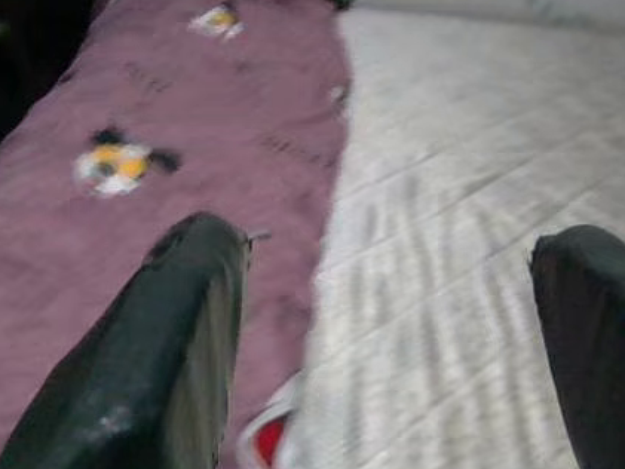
Prompt: Is the spot at x=92, y=36 more in the foreground than the spot at x=269, y=100?
Response: no

Prompt: How much distance lies between the spot at x=270, y=437 and the spot at x=361, y=144, point to point? (in cm)
Response: Looks like 49.6 centimeters.

Prompt: Judge whether the spot at x=270, y=437 lies more than 30 centimeters away from the camera.
Response: yes

Prompt: Which is nearest the camera out of the spot at x=327, y=294 and the spot at x=368, y=91?
Response: The spot at x=327, y=294 sits closer.

Prompt: Estimate the camera's range to the spot at x=211, y=221. (in cm)
Response: Maybe 9.1 centimeters.

Prompt: Please report the distance between the lens and the spot at x=361, y=144. (in cm)
Response: Depth: 84.7 centimeters.

Prompt: how far the spot at x=269, y=100 from the spot at x=368, y=91
(in cm)
Response: Around 19.1 centimeters.

